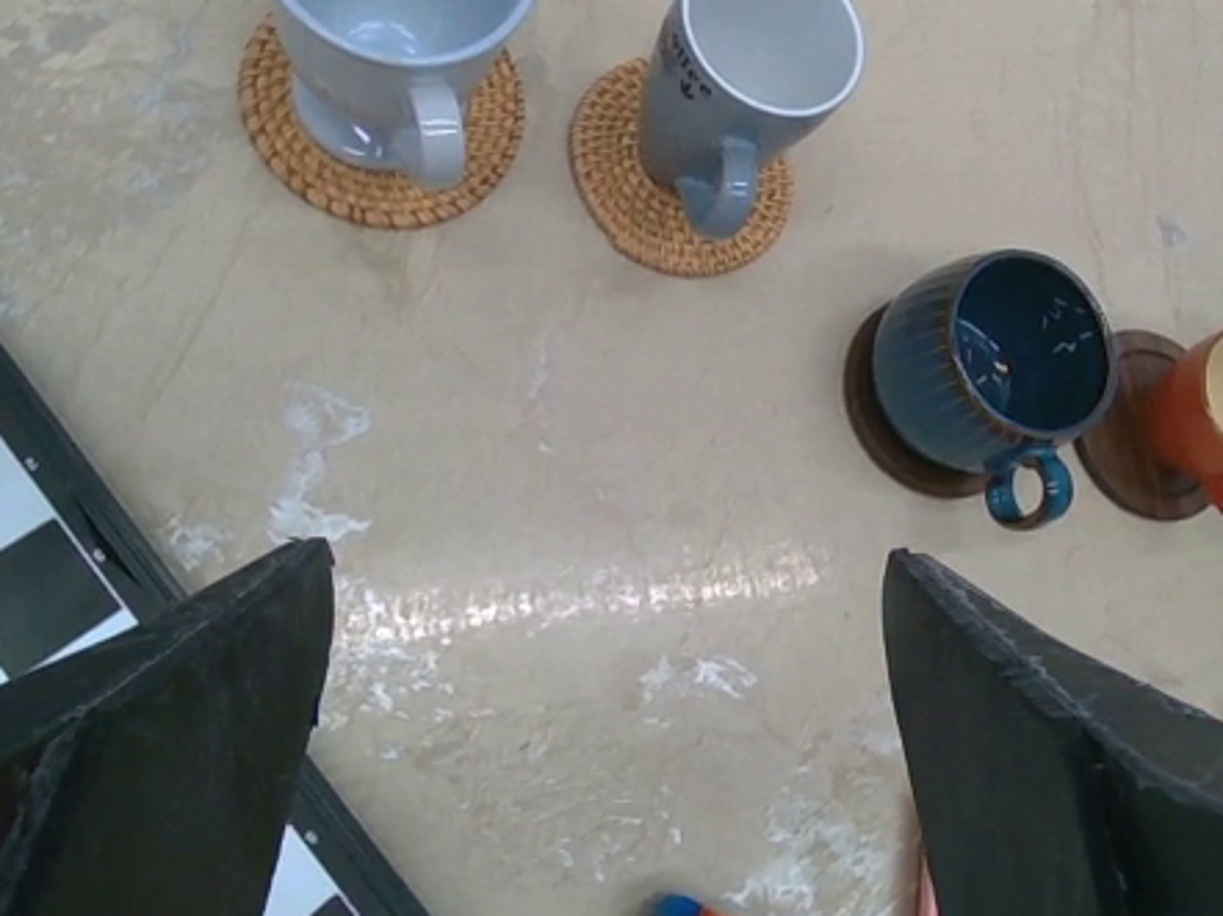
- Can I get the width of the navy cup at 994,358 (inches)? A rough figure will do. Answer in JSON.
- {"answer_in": 3}
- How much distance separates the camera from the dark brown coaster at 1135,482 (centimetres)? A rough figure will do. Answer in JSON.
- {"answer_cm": 48}
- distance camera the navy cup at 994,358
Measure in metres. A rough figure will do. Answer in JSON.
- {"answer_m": 0.46}
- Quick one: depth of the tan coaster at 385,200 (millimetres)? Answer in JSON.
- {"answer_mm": 405}
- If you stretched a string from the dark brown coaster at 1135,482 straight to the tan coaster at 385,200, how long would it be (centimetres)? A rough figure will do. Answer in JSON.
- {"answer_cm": 34}
